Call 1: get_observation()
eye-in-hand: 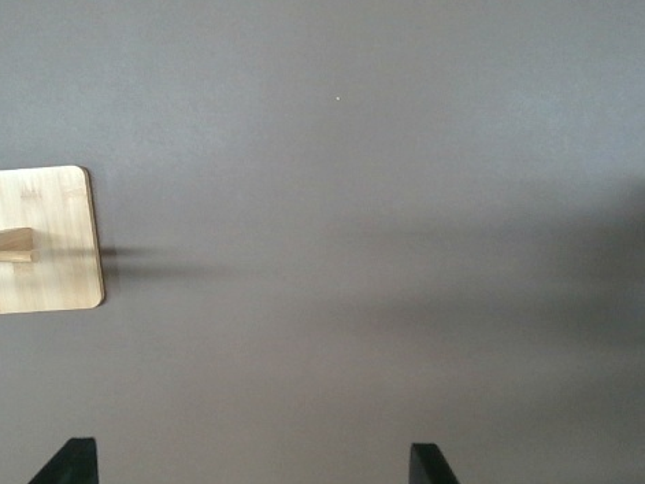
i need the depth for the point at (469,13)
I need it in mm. 588 millimeters
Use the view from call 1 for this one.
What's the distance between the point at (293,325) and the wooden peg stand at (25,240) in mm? 313 millimeters
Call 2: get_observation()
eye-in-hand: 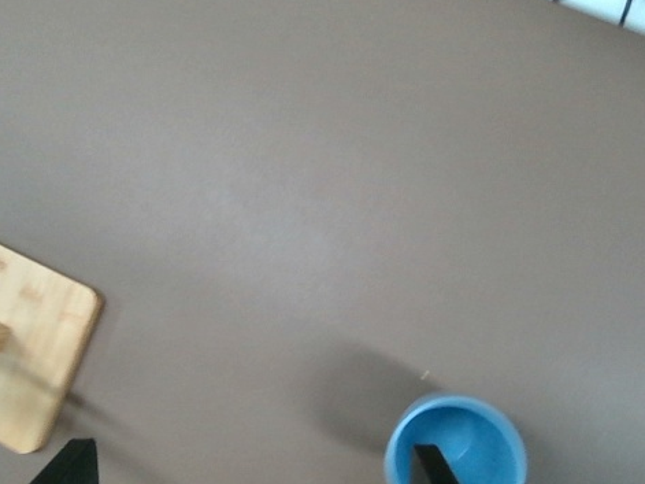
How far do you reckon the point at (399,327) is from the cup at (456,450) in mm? 104 millimeters
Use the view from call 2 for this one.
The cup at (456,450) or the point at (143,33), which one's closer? the cup at (456,450)
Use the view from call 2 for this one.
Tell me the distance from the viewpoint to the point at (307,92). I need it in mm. 468 millimeters
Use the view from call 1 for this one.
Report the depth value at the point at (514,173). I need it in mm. 614 millimeters
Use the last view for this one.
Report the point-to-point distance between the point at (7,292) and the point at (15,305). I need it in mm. 15 millimeters
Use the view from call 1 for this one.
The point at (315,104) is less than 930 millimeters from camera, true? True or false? true
